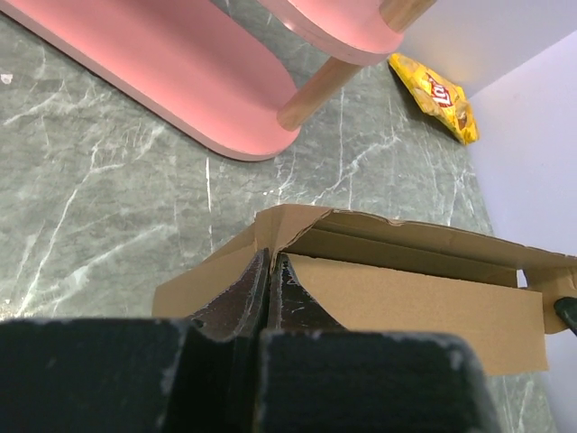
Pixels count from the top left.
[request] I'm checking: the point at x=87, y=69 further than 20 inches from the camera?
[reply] nope
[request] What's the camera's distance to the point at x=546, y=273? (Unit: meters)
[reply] about 0.28 meters
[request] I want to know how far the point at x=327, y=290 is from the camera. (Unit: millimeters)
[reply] about 170 millimeters
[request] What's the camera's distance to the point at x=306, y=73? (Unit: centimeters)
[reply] about 54 centimeters
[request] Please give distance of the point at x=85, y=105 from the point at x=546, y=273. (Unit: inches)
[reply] about 17 inches
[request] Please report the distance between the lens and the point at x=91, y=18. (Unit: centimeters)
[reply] about 33 centimeters
